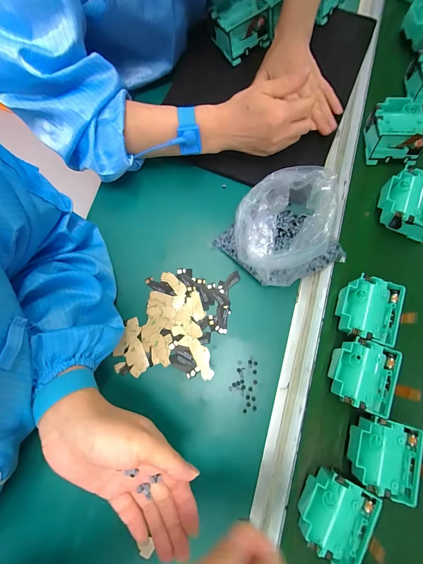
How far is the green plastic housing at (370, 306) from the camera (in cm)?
32.8
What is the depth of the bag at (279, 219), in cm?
30.3
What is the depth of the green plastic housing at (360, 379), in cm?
31.3
